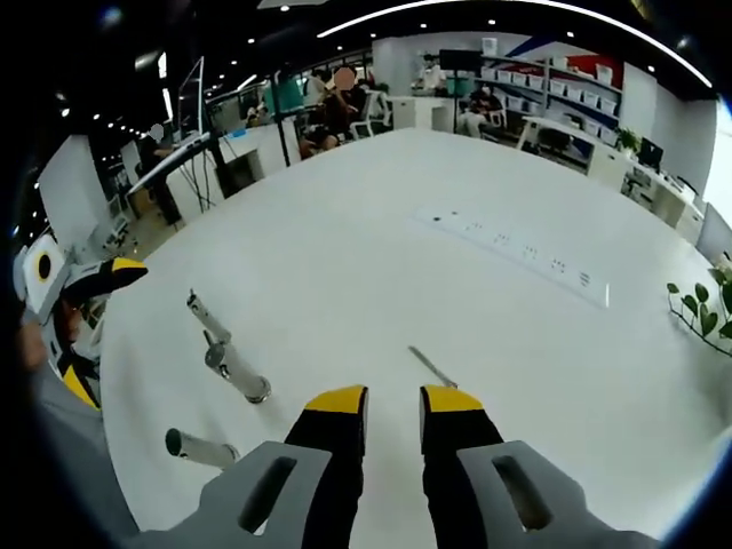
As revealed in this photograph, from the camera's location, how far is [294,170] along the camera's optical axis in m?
0.55

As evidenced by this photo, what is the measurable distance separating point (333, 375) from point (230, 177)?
0.86 meters

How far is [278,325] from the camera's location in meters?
0.22

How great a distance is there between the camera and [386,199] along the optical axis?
1.274 ft

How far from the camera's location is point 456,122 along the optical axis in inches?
124.71

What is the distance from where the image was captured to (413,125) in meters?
2.83

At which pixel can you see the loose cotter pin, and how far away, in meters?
(434, 366), 0.186 meters

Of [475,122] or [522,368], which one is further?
[475,122]

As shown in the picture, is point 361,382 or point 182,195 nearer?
point 361,382

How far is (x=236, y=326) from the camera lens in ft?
0.73

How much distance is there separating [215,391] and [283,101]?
1.86 meters

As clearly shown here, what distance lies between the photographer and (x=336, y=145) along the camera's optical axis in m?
1.90

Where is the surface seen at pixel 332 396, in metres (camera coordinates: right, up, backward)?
(-0.021, -0.049, -0.091)

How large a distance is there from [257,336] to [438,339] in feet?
0.57

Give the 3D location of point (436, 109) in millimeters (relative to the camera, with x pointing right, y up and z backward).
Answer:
(820, 2570, -2949)

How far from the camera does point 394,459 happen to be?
0.14 m

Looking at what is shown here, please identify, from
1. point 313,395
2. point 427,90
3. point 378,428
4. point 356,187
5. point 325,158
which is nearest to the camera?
point 378,428

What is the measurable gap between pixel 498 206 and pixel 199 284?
48.3cm
